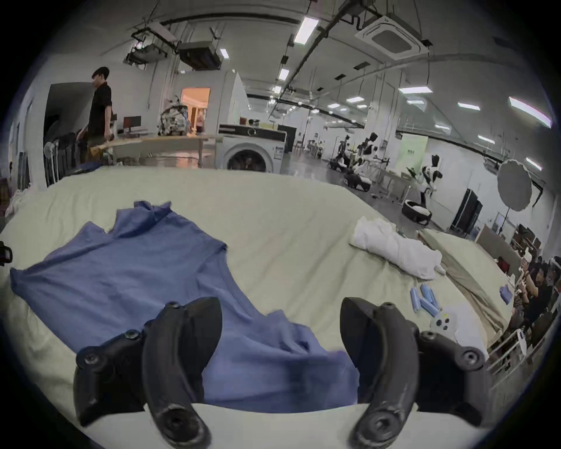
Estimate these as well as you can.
Judging by eye, the spot at pixel (312, 219) is 20.3 inches from the camera.
The distance separating the spot at pixel (359, 186) and the spot at pixel (221, 135) is roughly 145.0 inches.
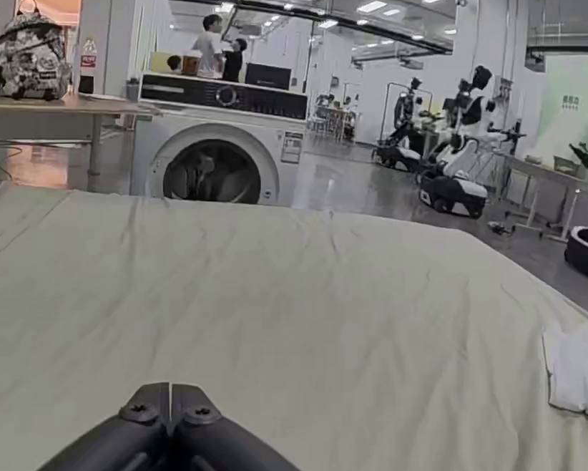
Judging by eye, the spot at pixel (22, 104) is 33.5 inches from the camera.
The distance separating the spot at pixel (147, 120) and the spot at pixel (344, 187) is roughly 139.6 inches.
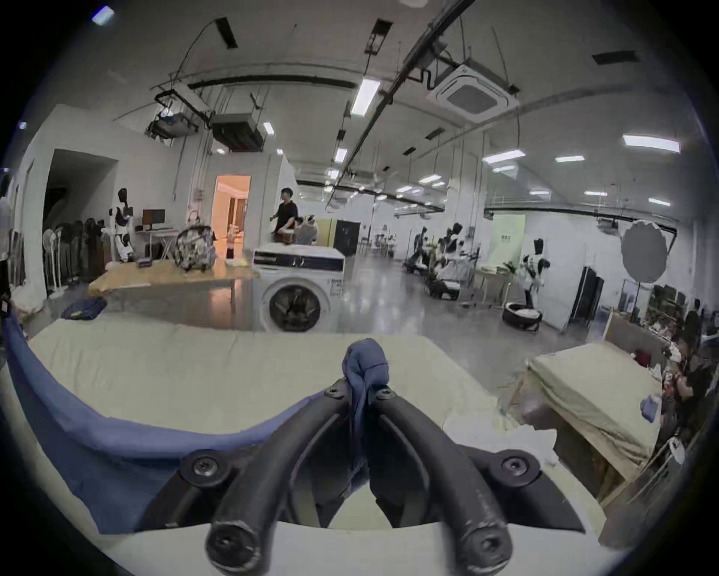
Judging by eye, the spot at pixel (303, 365) is 26.1 inches from the camera.
The distance separating the spot at pixel (306, 264) and the spot at pixel (478, 212) is roughly 257.2 inches.
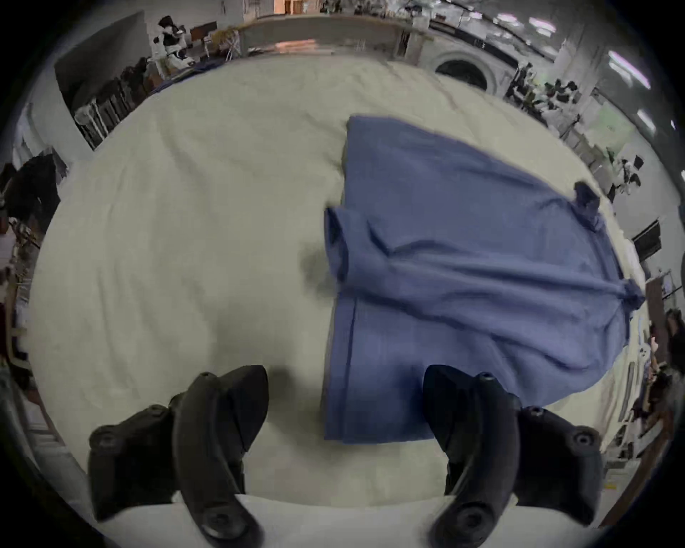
Judging by eye, the spot at pixel (289, 350) is 3.9 inches from the camera.
The distance separating the spot at pixel (343, 172) and the spot at pixel (226, 204) is roughly 3.6 inches.
